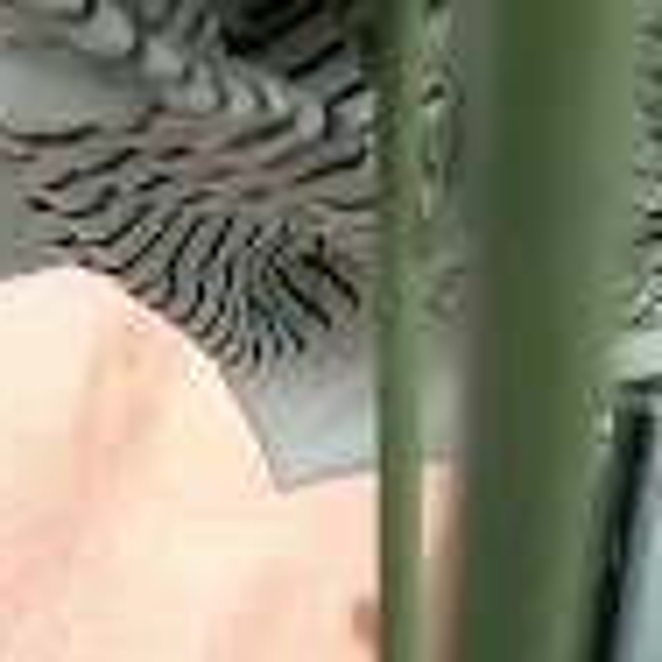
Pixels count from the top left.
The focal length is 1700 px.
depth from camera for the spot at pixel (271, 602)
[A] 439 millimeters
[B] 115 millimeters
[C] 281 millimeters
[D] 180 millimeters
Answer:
C
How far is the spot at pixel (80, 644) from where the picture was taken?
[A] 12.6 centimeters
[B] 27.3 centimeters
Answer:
B
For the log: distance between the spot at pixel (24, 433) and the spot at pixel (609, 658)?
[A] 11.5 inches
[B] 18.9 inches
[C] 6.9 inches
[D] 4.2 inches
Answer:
D
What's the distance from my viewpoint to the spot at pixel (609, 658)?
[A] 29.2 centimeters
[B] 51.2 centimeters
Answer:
A
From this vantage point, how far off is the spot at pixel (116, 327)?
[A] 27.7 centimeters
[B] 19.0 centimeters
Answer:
A
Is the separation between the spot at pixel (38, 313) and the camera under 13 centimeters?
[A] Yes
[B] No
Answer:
B
